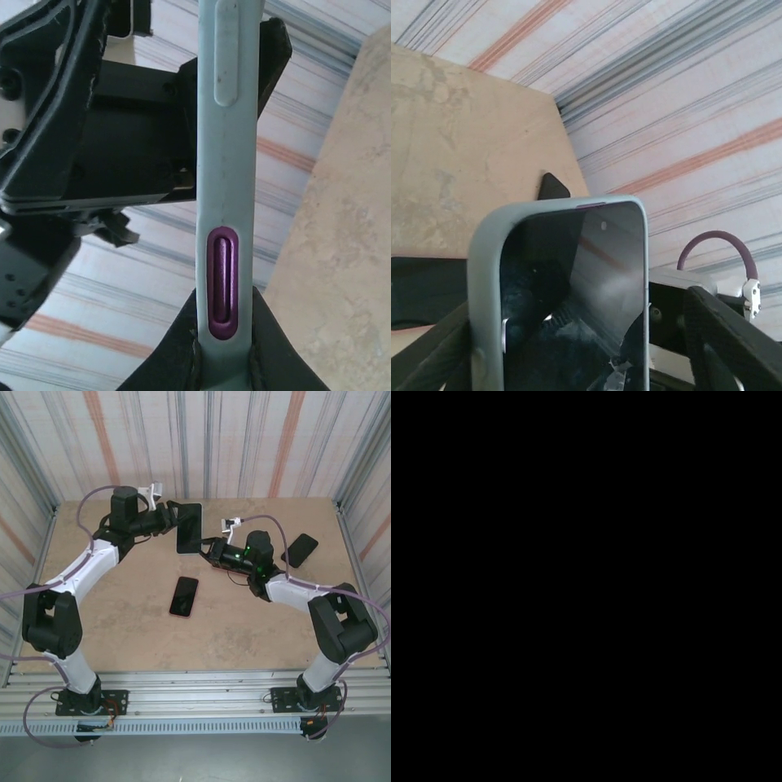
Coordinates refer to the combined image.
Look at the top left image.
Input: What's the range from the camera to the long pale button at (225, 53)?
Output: Its depth is about 6 cm.
